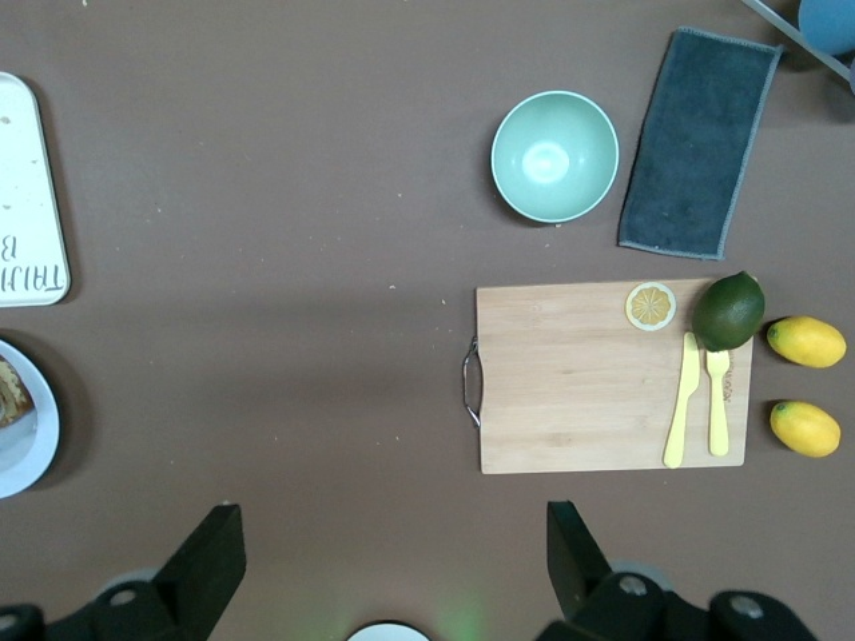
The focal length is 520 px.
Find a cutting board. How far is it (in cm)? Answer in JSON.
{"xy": [580, 383], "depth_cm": 62.9}
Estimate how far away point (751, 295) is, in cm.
54.0
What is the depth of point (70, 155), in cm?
60.3
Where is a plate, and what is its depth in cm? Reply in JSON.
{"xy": [31, 440], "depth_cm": 64.9}
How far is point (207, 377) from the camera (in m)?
0.649
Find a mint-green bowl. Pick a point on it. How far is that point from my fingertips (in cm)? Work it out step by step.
Where the fingertips would meet: at (396, 510), depth ~ 16.4 cm
Mint-green bowl: at (556, 139), depth ~ 57.2 cm
Forward = object depth - fingertip depth = 57.2 - 16.4 = 40.8 cm
Right of the fingertips ~ 15.1 cm
Down from the fingertips ~ -26.3 cm
Straight-line distance = sqrt(forward**2 + right**2 + down**2) = sqrt(40.8**2 + 15.1**2 + (-26.3)**2) = 50.8 cm
